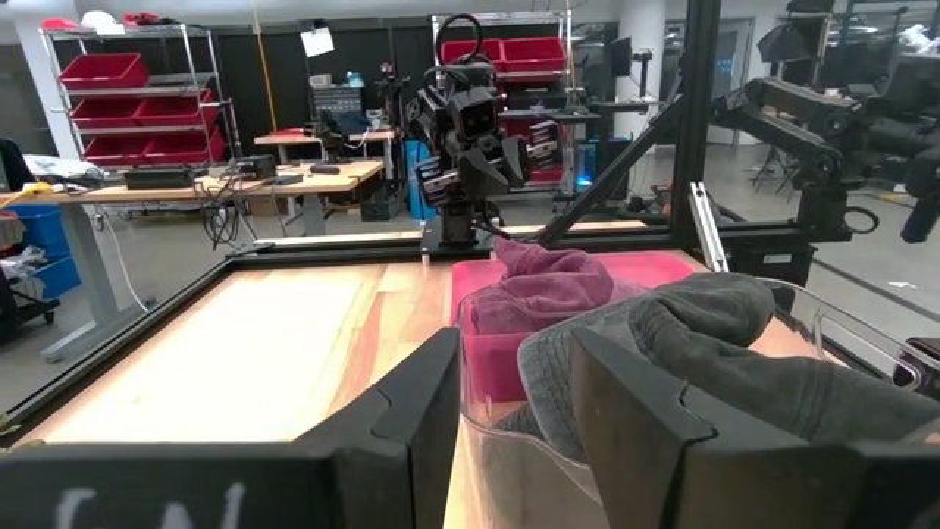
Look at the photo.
Compared with the jaws, the cloth near [691, 324] is off to the right.
The approach depth from the fingertips to the cloth near [691, 324] is about 17cm.
